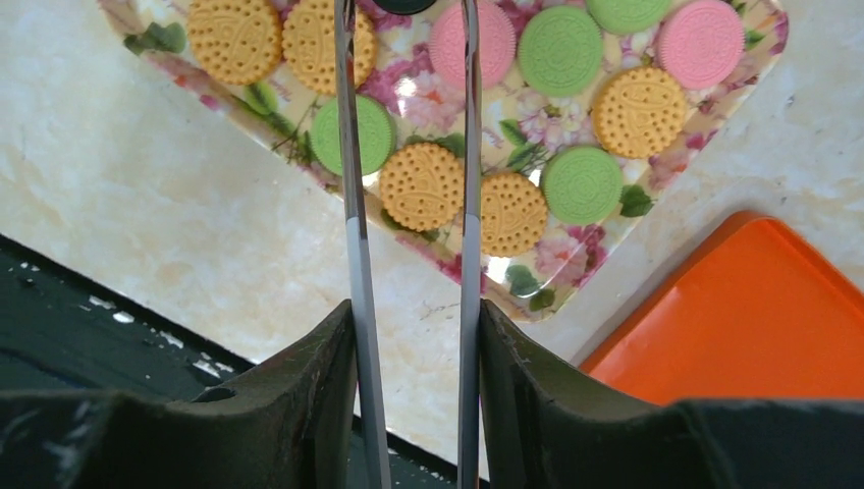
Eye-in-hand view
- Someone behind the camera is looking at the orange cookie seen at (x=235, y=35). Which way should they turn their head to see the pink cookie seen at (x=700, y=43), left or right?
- right
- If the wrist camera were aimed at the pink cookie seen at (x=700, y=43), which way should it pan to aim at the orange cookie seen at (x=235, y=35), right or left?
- left
